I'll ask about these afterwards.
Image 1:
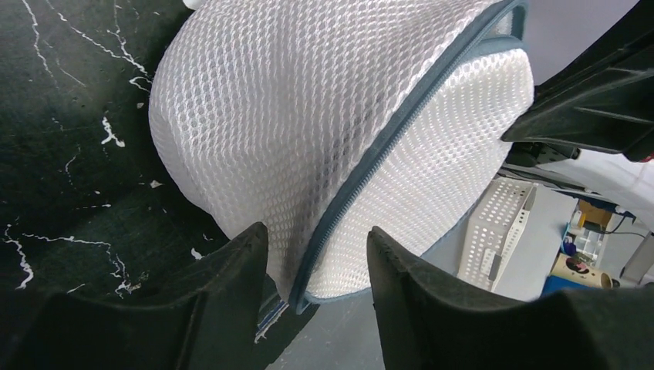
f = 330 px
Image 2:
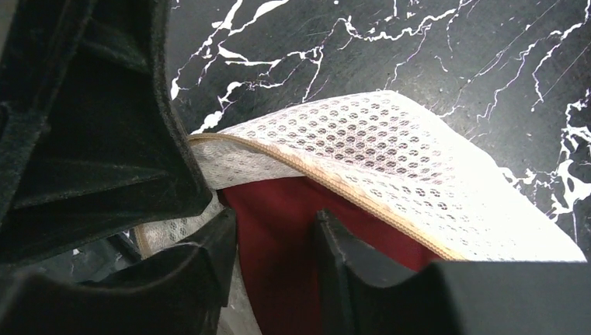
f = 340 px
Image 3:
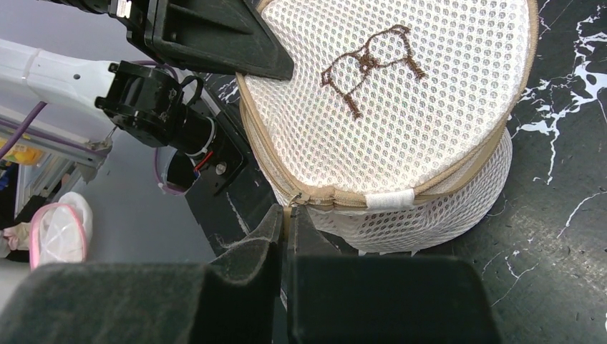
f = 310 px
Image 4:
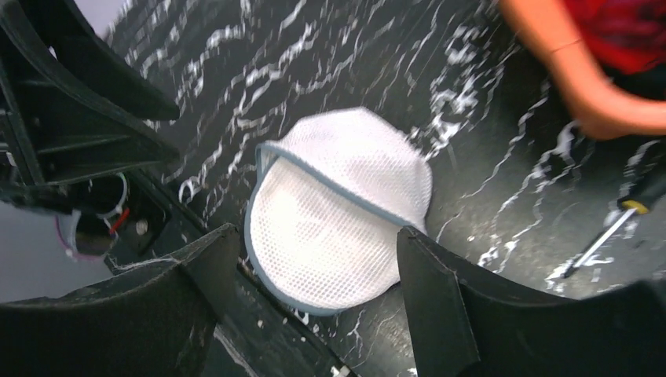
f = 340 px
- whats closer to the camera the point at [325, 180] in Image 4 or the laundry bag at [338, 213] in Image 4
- the point at [325, 180] in Image 4
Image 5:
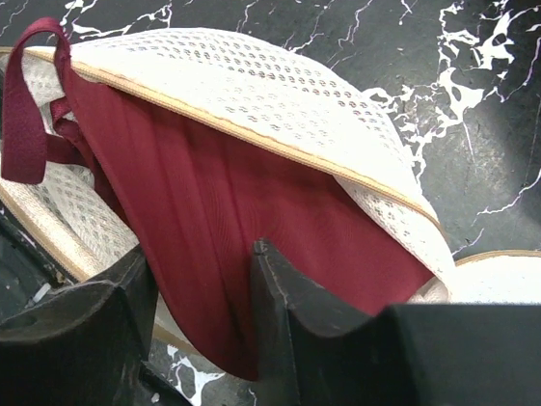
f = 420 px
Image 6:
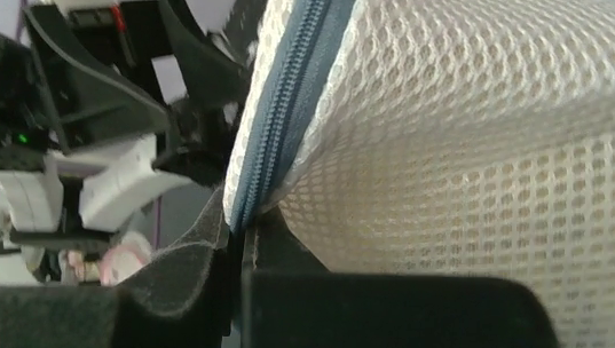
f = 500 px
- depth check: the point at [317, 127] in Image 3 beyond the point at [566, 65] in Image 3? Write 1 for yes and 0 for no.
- 0
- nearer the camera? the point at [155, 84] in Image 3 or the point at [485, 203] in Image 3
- the point at [485, 203] in Image 3
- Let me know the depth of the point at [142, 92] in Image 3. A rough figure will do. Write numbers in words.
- thirty-six centimetres
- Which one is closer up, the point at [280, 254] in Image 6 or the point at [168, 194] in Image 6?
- the point at [280, 254] in Image 6
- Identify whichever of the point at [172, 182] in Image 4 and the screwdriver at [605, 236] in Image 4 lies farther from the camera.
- the point at [172, 182] in Image 4
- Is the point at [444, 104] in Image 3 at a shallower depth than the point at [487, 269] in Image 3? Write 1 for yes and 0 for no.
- 1
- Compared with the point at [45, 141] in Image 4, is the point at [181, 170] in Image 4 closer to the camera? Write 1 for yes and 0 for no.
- 0
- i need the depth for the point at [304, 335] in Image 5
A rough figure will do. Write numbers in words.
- six centimetres
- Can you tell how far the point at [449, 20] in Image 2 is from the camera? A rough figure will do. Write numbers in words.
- twenty-four centimetres
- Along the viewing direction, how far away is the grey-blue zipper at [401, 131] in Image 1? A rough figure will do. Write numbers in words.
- eleven centimetres
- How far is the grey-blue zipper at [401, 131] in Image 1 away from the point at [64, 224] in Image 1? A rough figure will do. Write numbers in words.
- sixteen centimetres
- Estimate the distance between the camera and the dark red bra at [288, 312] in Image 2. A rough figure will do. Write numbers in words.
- thirteen centimetres
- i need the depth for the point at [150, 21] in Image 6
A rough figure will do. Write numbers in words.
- thirty-eight centimetres
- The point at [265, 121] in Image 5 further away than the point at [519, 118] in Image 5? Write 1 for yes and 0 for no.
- 0
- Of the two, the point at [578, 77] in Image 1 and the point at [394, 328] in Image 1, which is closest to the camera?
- the point at [394, 328] in Image 1
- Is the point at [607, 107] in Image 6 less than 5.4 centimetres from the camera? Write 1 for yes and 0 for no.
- 0
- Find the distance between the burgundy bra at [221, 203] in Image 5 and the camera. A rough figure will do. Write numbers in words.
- fifteen centimetres
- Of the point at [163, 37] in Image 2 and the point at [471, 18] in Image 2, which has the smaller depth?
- the point at [163, 37] in Image 2
